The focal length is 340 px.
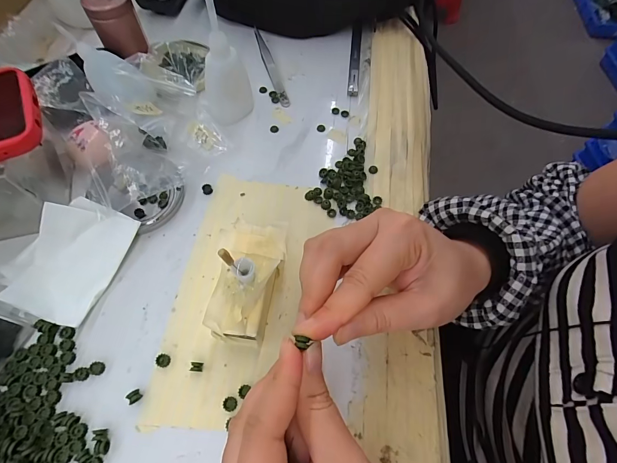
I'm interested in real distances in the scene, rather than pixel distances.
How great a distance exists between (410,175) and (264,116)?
159 millimetres

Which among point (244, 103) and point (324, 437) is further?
point (244, 103)

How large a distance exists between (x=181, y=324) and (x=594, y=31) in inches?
95.45

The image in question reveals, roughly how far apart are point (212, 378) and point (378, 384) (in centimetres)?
11.4

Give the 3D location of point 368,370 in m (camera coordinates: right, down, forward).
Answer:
(0.042, 0.097, 0.236)

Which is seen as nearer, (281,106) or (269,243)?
(269,243)

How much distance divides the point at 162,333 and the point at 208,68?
0.730ft

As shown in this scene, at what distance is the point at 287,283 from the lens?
10.36 inches

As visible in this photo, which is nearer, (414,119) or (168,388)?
(168,388)

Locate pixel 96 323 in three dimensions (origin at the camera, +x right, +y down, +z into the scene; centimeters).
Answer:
(-15.5, 6.7, 24.6)

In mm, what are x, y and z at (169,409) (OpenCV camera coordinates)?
(-92, 117, 222)

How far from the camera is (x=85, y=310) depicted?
24.5 cm

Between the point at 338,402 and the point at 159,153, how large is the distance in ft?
0.852

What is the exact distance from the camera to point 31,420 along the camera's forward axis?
213 millimetres

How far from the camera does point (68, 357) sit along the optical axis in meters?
0.233

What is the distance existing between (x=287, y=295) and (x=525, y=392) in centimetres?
21.1

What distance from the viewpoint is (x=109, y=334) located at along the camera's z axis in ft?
0.798

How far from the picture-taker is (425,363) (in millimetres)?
238

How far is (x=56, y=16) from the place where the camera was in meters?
0.396

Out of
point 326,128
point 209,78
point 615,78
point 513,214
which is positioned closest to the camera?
point 513,214

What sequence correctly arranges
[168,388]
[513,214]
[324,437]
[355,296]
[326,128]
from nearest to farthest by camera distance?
1. [324,437]
2. [355,296]
3. [168,388]
4. [513,214]
5. [326,128]

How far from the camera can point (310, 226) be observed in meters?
0.291

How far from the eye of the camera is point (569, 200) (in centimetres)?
30.8
